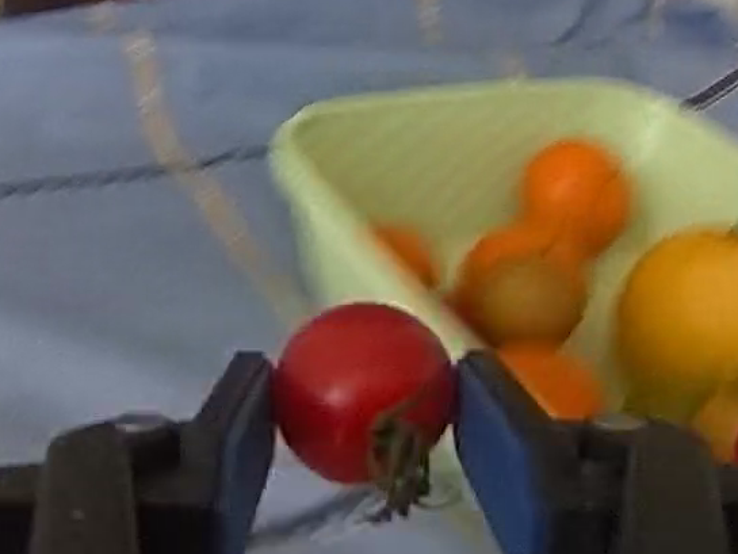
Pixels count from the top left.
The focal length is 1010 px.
Question: If the large yellow fruit at x=710, y=313 and the red tomato at x=356, y=374 were packed into a tray keeping their left-to-right order from the photo, which end would the red tomato at x=356, y=374 go in, left or right?
A: left
B: right
Answer: A

Question: If you nudge a selection box from the large yellow fruit at x=710, y=313 to the red tomato at x=356, y=374 on this image using arrow keys, do you press right or left?
A: right
B: left
Answer: B

Question: Which would a lidar pulse from the camera bounce back from sooner: the red tomato at x=356, y=374 or the large yellow fruit at x=710, y=313?
A: the large yellow fruit
B: the red tomato
Answer: B

